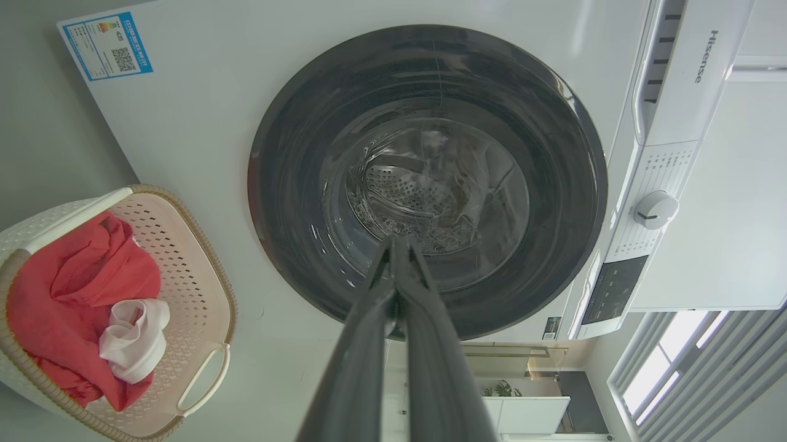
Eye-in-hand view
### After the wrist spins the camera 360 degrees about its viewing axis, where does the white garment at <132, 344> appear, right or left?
left

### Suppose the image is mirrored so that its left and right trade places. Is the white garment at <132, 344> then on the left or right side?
right

